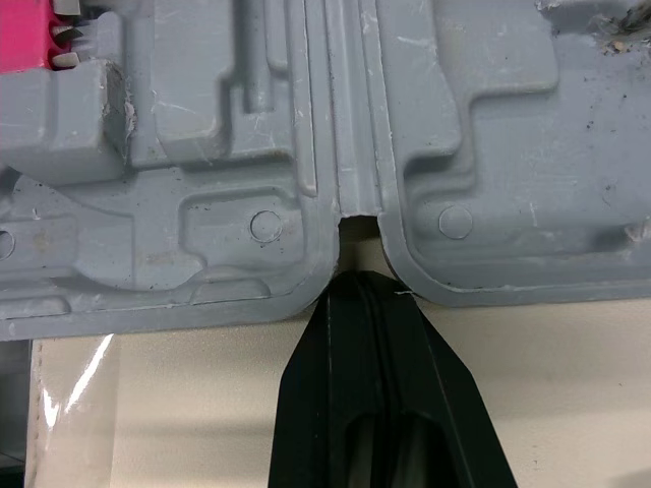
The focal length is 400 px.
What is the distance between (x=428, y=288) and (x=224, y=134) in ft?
0.181

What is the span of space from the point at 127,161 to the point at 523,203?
9.6 centimetres

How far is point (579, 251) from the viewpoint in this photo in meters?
0.092

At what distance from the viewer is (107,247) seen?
97 millimetres

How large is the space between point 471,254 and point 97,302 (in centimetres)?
8.5

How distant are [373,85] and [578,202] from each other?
0.184 feet

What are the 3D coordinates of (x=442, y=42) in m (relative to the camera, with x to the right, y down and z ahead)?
(0.026, -0.048, 0.093)

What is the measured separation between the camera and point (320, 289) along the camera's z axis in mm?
80

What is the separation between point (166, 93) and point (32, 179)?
0.046 m

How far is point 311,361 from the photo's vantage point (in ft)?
0.224

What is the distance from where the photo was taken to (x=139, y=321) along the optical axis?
83 mm

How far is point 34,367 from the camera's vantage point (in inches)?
4.05

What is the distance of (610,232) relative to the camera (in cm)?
9.2

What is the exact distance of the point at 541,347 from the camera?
9.3 cm

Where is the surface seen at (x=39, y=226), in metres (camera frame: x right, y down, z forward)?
(-0.074, -0.005, 0.100)

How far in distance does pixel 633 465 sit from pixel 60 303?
0.443 ft

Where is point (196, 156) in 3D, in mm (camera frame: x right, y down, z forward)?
(-31, -20, 90)

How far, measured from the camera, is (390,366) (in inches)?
2.50
